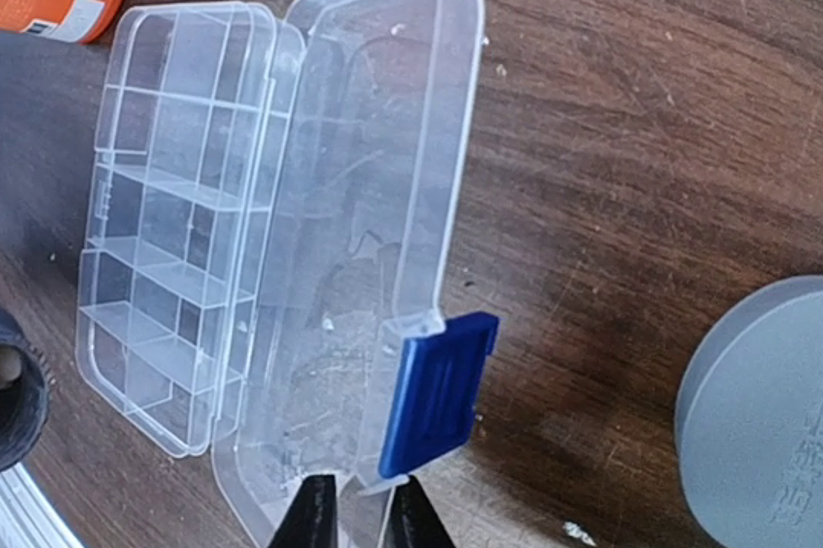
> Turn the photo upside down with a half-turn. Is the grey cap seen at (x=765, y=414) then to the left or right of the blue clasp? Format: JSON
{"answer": "left"}
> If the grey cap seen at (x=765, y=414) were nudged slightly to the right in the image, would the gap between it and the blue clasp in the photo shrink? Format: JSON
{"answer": "no"}
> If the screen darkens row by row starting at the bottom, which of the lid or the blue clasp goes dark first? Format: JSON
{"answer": "the blue clasp"}
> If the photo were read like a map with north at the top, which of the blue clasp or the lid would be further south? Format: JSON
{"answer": "the blue clasp"}
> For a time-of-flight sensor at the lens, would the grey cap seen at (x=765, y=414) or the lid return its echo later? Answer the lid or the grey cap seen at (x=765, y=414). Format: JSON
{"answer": "the lid"}
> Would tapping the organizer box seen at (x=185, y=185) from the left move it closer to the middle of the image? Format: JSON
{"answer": "yes"}
